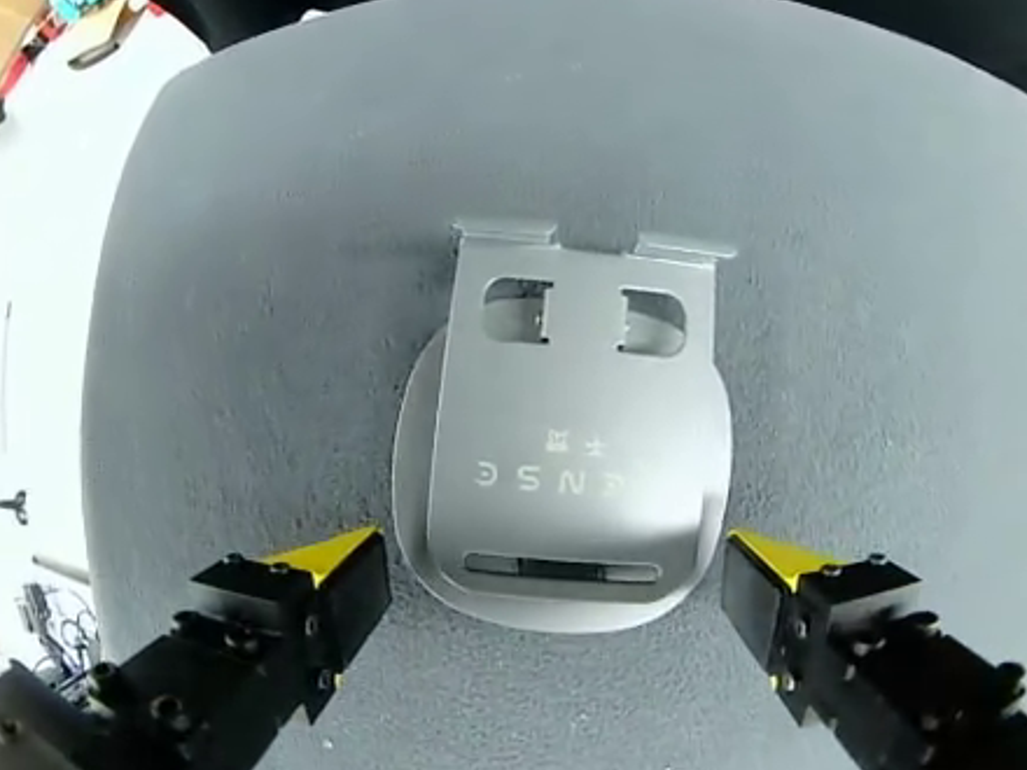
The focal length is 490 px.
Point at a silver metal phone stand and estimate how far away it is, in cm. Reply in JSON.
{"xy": [559, 458], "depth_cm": 10.0}
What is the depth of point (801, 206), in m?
0.130
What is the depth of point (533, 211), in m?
0.127
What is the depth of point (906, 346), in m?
0.125
